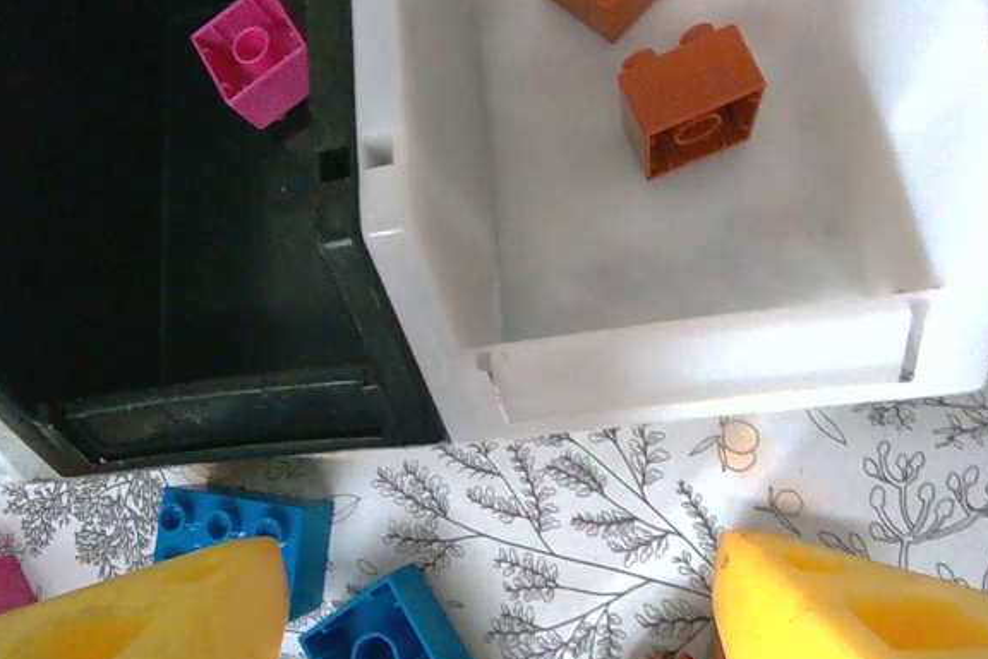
Operator: If you listed the objects in the order a Hebrew reader scans a line, which comes last, the orange-brown lego at x=690, y=98 or the blue lego at x=390, y=658?
Robot: The blue lego.
Operator: Suppose the blue lego at x=390, y=658 gets towed away from the orange-brown lego at x=690, y=98. Which side of the blue lego at x=390, y=658 is at the front, left or right?
Robot: Left.
Operator: In pixel coordinates with the origin at the top-left and y increasing downward, which has the larger y value: the blue lego at x=390, y=658 or the orange-brown lego at x=690, y=98?
Robot: The blue lego.
